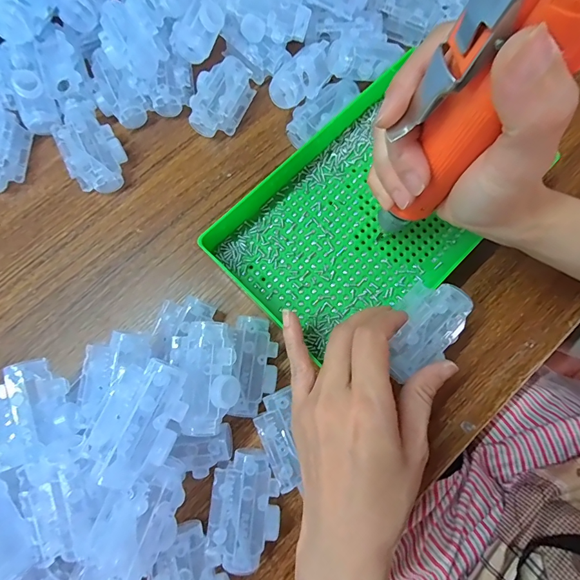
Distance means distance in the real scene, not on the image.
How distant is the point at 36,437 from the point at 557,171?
441 mm

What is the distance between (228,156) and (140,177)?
0.261ft

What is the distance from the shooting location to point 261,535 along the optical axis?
0.24m

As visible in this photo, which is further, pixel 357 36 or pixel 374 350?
pixel 357 36

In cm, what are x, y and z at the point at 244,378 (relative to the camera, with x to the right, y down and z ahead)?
(-3.2, 6.2, 25.4)

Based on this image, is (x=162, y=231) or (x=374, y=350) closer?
(x=374, y=350)

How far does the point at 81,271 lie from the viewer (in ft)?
0.98

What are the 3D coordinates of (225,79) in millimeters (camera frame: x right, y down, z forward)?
(-55, -180, 311)

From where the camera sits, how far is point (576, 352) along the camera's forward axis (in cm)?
47.7

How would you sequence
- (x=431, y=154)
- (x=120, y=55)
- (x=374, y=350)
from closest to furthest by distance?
1. (x=431, y=154)
2. (x=374, y=350)
3. (x=120, y=55)

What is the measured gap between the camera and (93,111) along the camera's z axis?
0.31m

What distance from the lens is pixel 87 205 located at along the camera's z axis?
0.31m

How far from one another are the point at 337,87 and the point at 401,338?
22.3 centimetres

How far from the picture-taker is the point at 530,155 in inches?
5.58

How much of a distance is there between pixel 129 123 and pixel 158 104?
0.03 m

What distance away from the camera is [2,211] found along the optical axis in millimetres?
311

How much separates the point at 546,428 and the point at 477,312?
0.16m

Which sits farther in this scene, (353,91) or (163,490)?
(353,91)

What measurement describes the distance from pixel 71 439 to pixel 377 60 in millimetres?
357

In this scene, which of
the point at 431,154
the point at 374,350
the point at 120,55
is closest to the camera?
the point at 431,154

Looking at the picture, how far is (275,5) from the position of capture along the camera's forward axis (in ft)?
0.98

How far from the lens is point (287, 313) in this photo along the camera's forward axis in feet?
0.78

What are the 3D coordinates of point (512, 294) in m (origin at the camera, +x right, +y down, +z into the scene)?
(0.179, 0.003, 0.291)
